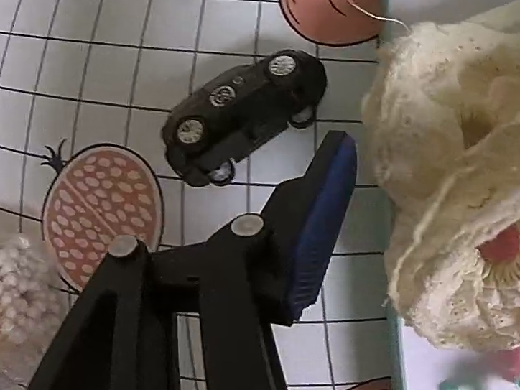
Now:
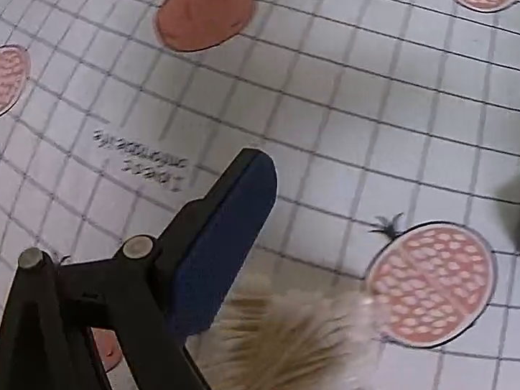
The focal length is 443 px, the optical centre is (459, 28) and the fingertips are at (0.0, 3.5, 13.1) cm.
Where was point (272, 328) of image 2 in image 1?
out of view
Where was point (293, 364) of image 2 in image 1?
out of view
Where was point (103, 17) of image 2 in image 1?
out of view
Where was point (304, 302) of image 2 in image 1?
out of view
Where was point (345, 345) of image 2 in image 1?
[11, 295]
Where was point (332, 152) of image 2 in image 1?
[11, 82]
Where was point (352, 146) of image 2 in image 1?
[26, 72]
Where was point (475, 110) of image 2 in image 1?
[141, 4]
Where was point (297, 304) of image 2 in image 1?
out of view
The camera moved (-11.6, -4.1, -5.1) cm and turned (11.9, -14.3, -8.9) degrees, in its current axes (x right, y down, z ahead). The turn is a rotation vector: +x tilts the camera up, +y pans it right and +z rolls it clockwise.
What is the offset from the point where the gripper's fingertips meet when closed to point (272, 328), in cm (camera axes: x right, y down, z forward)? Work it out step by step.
Match in image 1: out of view, so can't triangulate
Depth by eye ~ 14.1 cm
Right of the camera ~ -7.8 cm
Down from the camera ~ 12.5 cm
Offset = (right, down, depth) - fingertips = (-7.8, 12.5, 14.1) - (0.0, 3.5, 13.1) = (-7.8, 9.0, 1.0) cm
Would the fingertips close on that exact spot? no
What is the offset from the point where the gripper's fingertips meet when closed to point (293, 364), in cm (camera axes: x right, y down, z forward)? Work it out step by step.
Match in image 1: out of view, so can't triangulate
Depth by eye ~ 13.4 cm
Right of the camera ~ -6.9 cm
Down from the camera ~ 13.9 cm
Offset = (right, down, depth) - fingertips = (-6.9, 13.9, 13.4) - (0.0, 3.5, 13.1) = (-6.9, 10.4, 0.3) cm
Would the fingertips close on that exact spot? no
